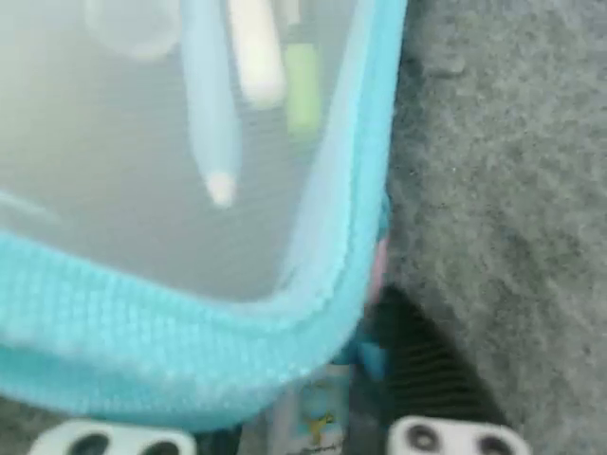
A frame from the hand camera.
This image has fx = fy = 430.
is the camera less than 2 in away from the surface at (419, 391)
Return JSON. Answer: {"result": false}
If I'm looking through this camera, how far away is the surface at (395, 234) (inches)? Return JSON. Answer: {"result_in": 5.6}
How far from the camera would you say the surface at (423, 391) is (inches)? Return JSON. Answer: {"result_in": 3.7}
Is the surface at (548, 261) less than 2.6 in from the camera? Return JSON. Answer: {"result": false}
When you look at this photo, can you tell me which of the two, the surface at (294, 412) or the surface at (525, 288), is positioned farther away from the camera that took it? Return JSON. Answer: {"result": "surface at (525, 288)"}
